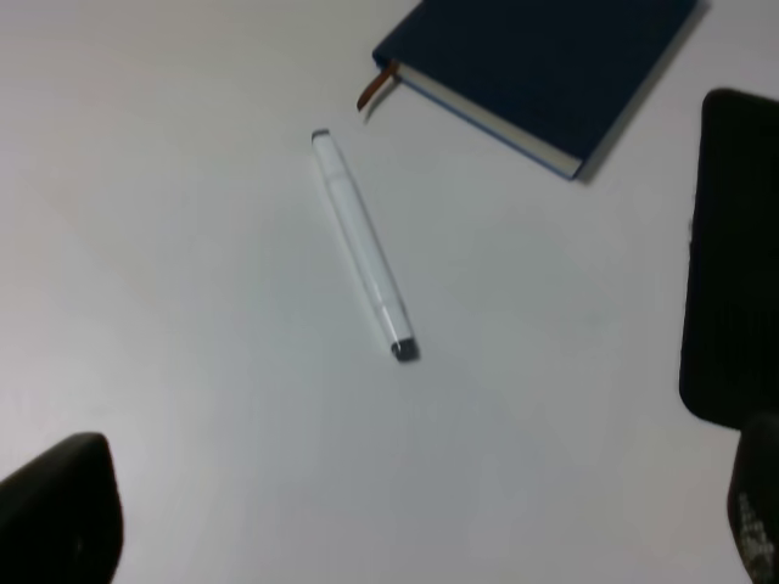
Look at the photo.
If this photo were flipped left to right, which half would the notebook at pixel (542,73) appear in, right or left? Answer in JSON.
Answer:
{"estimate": "left"}
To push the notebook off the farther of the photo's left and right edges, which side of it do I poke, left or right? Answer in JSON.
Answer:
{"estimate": "right"}
